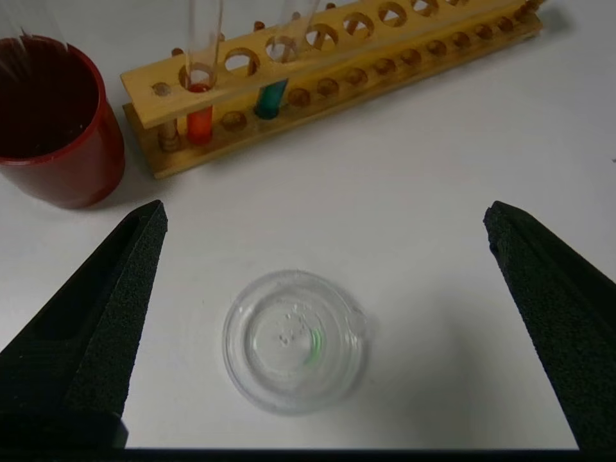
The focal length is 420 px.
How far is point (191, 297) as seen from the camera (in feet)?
0.973

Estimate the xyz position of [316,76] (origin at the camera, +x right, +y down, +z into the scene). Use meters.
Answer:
(0.007, -0.133, 0.353)

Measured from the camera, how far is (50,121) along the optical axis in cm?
27.7

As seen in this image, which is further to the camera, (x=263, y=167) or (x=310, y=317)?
(x=263, y=167)

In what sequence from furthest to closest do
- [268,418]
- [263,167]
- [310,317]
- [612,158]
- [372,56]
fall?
[612,158] → [372,56] → [263,167] → [310,317] → [268,418]

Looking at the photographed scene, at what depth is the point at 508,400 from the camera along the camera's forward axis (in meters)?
0.322

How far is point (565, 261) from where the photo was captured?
0.306ft

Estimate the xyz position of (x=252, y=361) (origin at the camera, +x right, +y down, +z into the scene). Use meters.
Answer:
(-0.039, 0.092, 0.291)

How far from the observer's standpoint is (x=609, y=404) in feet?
0.250

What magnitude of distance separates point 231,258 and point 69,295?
0.749 ft

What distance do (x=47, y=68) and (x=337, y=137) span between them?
218mm

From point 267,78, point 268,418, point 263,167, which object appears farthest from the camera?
point 263,167

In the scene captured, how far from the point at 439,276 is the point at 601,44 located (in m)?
0.349

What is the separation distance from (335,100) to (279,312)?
0.606 feet

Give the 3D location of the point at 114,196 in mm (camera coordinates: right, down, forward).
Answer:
(-145, -26, 304)

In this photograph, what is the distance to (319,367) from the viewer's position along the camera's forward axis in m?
0.300

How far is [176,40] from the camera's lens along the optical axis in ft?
1.155

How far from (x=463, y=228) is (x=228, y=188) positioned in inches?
7.92

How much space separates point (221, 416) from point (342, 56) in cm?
25.8

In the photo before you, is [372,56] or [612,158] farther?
[612,158]

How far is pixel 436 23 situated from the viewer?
0.311 meters

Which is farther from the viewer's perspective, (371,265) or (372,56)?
(372,56)

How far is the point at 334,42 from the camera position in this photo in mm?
283
